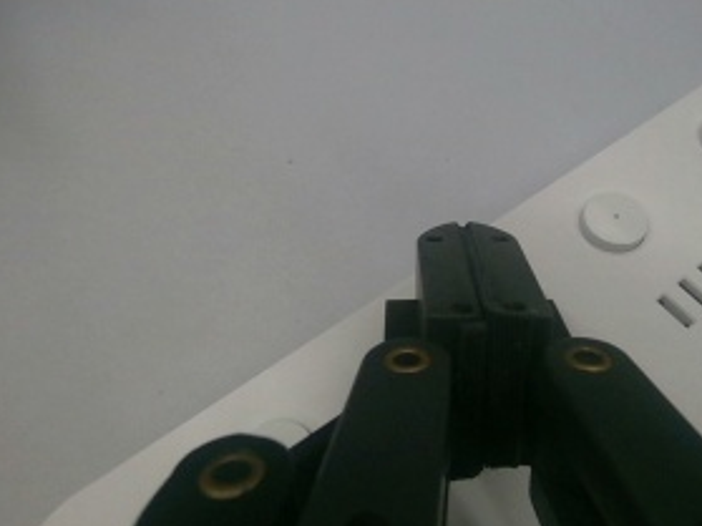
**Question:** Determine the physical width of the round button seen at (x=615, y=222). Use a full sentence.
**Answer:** Side to side, the width of the round button seen at (x=615, y=222) is about 1.4 centimeters.

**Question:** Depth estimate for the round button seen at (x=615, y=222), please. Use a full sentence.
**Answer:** The z-distance from the camera to the round button seen at (x=615, y=222) is 11.7 centimeters.

